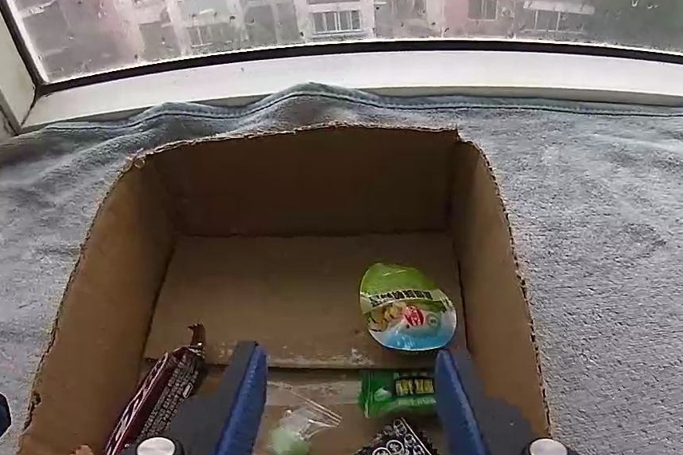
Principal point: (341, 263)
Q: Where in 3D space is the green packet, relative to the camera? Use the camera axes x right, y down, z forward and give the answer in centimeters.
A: (2.2, 6.6, 19.6)
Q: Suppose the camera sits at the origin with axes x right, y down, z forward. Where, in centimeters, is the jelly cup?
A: (2.6, 3.1, 20.1)
